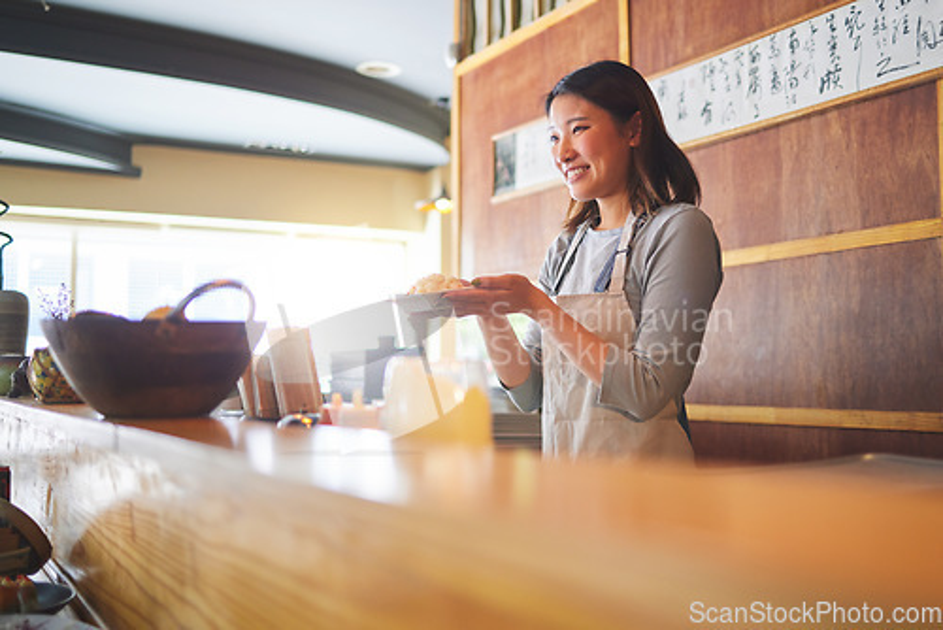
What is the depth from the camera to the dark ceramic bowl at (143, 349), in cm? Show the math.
Opposite edges: (59, 369), (263, 323)
Actual span across the line of sight ≈ 33.2 cm
Apparent span = √((263 − 59)² + (369 − 323)²) = 209 px
Focal length ≈ 770 px
Depth = focal length × actual span ÷ apparent span = 770 × 33.2 ÷ 209 = 122.3 cm
